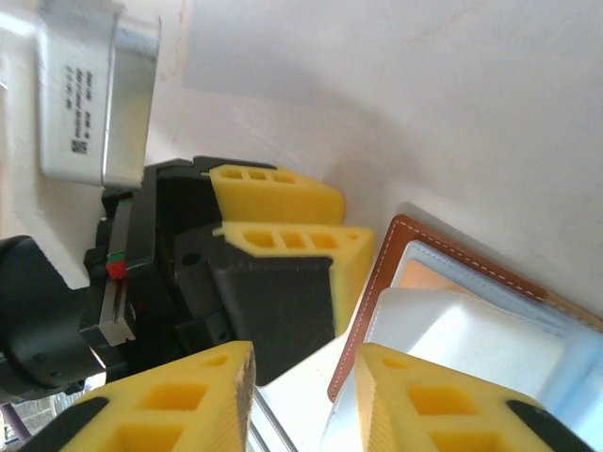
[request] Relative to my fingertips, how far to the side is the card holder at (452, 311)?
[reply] That's 55 millimeters to the right.
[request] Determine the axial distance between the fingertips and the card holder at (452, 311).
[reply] I'd say 39 millimeters.
